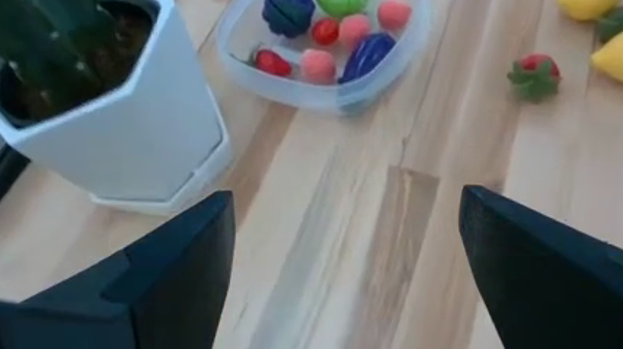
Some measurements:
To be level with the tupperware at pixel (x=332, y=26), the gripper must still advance 33 centimetres.
